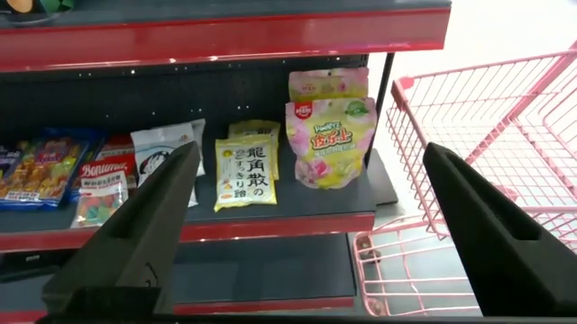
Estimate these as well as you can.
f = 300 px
What's the minimum gripper opening that fits around the yellow bag located at (245, 183)? Reply in plain English.
About 11.9 cm.
